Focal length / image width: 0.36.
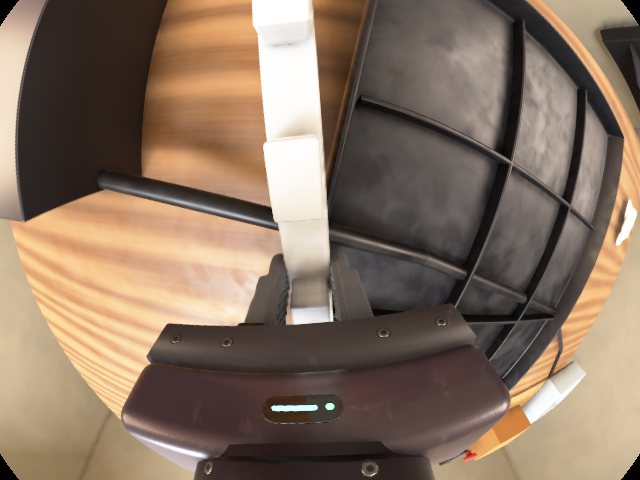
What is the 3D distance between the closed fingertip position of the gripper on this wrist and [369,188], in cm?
7.6

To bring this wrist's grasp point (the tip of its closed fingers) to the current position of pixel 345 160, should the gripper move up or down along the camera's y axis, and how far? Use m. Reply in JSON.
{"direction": "up", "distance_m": 0.078}

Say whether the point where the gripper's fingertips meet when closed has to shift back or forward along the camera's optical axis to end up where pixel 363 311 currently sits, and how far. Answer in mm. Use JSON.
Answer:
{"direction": "back", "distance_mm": 67}

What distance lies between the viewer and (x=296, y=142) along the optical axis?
8.2 cm

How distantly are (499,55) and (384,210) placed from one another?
0.211m

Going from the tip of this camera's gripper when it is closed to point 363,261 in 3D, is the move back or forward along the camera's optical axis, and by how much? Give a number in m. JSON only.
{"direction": "forward", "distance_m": 0.041}

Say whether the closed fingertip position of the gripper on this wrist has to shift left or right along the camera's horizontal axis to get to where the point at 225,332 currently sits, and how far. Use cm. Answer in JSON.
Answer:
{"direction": "left", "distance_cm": 2.5}

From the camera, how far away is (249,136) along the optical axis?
0.540ft

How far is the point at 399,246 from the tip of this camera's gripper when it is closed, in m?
0.077

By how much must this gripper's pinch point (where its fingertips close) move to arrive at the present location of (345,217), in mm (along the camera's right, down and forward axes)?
(28, -35, 25)

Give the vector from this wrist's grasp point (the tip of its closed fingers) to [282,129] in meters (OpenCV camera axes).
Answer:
(-0.011, -0.071, -0.059)

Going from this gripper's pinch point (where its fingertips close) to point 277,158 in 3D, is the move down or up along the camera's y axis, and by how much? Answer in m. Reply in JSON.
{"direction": "up", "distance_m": 0.048}

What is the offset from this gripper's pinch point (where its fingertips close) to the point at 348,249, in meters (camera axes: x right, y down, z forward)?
(0.032, -0.009, 0.036)

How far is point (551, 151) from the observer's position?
16.4 cm

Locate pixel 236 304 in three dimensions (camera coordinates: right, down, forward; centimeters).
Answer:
(-8.6, 6.7, 22.3)

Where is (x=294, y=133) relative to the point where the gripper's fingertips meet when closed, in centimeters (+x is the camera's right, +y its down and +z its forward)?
(-0.5, -6.9, -5.8)

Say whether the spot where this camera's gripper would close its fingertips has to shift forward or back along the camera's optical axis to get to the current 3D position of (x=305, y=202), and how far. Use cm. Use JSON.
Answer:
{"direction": "back", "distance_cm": 6.9}

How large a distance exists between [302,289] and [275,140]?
0.279 feet

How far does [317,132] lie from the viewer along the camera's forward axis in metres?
0.105
